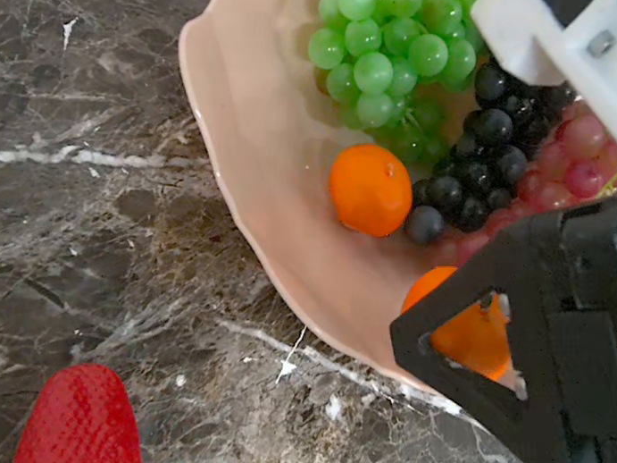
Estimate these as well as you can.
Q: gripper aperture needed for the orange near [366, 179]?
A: To grasp the orange near [366, 179], the gripper must open about 3.9 cm.
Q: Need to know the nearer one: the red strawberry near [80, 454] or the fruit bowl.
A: Of the red strawberry near [80, 454] and the fruit bowl, the shallower in depth is the red strawberry.
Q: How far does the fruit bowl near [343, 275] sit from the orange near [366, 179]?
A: Taking depth into account, the orange near [366, 179] and the fruit bowl near [343, 275] are 4.5 cm apart.
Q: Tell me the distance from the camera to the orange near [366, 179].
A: The scene depth at the orange near [366, 179] is 28.6 cm.
